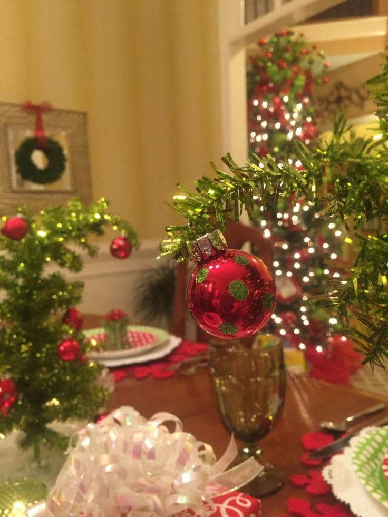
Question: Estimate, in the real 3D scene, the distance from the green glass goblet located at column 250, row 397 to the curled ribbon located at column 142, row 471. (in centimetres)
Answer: 14.0 centimetres

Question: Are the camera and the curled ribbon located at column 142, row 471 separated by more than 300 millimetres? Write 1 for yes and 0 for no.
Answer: 1

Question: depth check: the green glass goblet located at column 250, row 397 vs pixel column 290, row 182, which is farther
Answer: The green glass goblet located at column 250, row 397

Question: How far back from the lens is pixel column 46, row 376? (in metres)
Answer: 0.691 metres

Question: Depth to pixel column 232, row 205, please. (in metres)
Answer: 0.512 metres

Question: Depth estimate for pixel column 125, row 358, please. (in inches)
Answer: 38.7 inches

